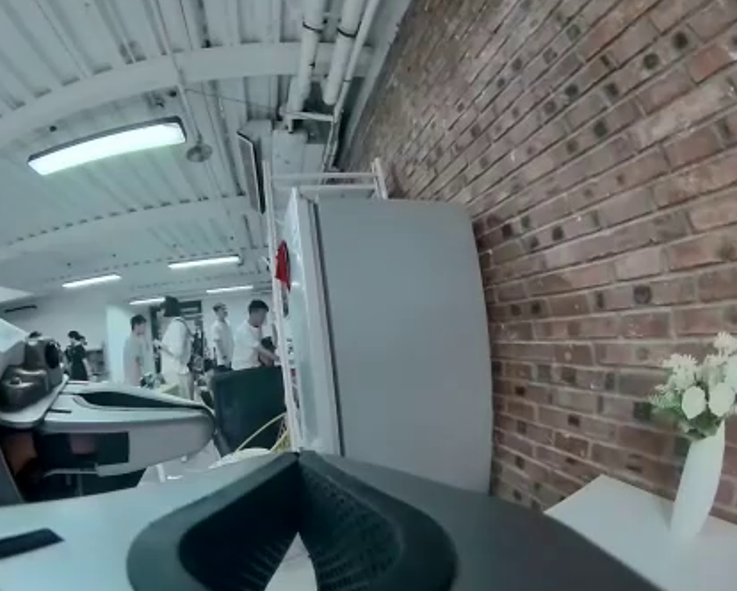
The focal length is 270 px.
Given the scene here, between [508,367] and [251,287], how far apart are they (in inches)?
138.58

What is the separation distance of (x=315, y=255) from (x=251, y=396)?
3.975 feet

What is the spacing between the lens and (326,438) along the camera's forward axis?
61.1 centimetres

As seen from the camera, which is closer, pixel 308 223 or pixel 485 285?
pixel 308 223

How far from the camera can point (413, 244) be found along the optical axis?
777mm

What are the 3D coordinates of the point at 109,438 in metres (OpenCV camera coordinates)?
(-0.126, 0.070, 0.083)

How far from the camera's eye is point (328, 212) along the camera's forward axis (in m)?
0.696

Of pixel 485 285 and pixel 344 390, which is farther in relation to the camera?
pixel 485 285

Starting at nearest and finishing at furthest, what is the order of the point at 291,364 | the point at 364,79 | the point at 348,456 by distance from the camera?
the point at 348,456 → the point at 291,364 → the point at 364,79

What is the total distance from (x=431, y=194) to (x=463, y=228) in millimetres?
393

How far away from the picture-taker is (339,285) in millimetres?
677

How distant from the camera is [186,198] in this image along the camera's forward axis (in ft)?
9.293

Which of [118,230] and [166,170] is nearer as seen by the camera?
[166,170]

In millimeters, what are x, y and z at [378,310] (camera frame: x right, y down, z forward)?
(26, 39, 706)

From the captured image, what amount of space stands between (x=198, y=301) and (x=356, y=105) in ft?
10.250

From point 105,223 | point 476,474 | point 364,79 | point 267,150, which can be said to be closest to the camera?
point 476,474

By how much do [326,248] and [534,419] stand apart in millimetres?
774

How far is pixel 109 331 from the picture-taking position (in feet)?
9.325

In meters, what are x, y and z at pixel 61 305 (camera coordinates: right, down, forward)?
(-4.771, -0.004, 2.577)

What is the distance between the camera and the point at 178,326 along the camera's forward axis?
2270mm

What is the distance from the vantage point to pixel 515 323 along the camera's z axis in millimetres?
816

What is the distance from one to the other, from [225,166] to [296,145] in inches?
42.75

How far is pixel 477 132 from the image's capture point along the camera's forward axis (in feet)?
2.832
